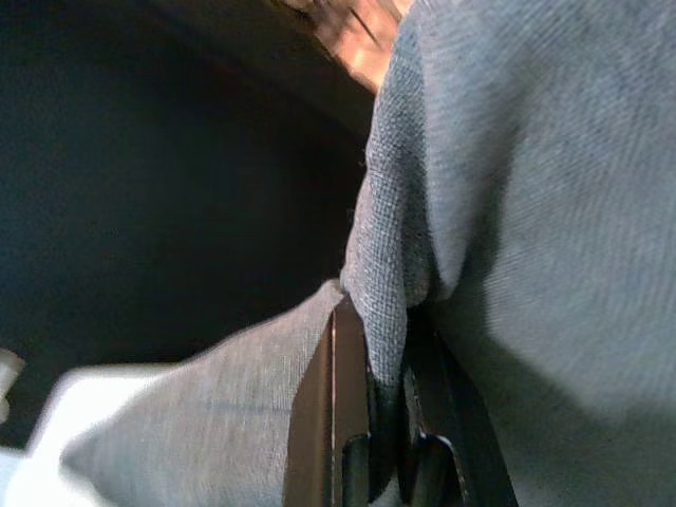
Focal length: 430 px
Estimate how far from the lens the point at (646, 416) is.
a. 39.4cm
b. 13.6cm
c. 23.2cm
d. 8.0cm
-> d
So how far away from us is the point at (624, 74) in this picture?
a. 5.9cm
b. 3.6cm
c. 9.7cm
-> a
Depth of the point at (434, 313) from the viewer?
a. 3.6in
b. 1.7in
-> a
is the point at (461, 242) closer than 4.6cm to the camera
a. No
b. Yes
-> a
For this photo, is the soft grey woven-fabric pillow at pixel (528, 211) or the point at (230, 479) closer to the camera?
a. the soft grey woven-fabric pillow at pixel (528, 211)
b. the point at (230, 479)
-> a
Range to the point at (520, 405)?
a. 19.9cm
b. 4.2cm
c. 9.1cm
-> c
